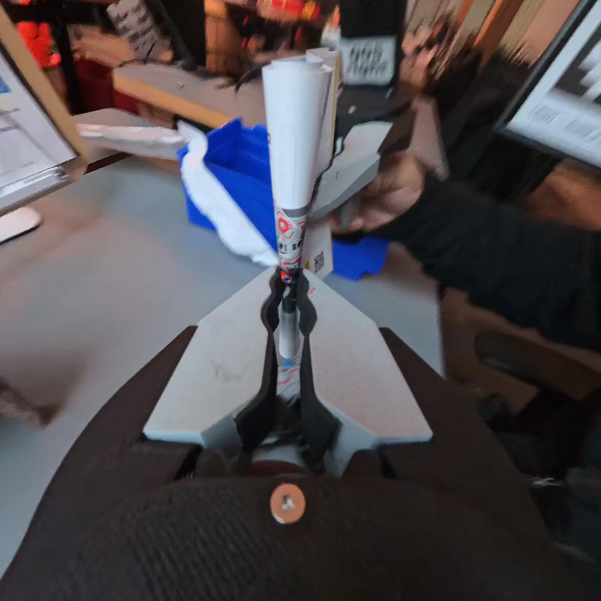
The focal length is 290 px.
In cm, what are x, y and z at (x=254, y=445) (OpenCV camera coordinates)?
(-1.2, 3.7, 7.6)

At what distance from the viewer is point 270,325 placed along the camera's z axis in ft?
0.345

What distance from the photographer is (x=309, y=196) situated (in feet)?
0.346

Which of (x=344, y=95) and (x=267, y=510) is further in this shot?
(x=344, y=95)

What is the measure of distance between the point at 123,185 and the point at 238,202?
22.0cm

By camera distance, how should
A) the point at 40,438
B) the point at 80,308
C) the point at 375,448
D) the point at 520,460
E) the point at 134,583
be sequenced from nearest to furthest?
1. the point at 134,583
2. the point at 375,448
3. the point at 40,438
4. the point at 80,308
5. the point at 520,460

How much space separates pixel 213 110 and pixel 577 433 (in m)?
0.755

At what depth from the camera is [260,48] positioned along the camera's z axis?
11.262 feet

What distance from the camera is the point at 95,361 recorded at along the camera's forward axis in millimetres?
262

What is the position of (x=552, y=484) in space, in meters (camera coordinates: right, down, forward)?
(0.226, 0.165, 0.274)

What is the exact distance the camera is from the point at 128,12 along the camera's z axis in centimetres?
240.8

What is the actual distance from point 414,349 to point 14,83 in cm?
52.6

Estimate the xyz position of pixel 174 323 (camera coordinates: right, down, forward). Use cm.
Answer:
(-13.5, 2.4, 31.1)

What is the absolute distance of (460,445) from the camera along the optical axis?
0.064 m

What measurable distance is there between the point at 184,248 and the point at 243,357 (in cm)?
35.2

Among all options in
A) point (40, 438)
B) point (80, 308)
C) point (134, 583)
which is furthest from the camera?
point (80, 308)

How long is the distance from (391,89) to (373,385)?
10.10 inches

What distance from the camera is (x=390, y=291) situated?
0.443 meters

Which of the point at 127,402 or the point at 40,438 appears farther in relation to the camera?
the point at 40,438

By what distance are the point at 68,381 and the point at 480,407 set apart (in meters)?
0.533

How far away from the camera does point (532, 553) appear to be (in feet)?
0.162

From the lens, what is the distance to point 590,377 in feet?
1.564

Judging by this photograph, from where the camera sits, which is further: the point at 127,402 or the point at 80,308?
the point at 80,308
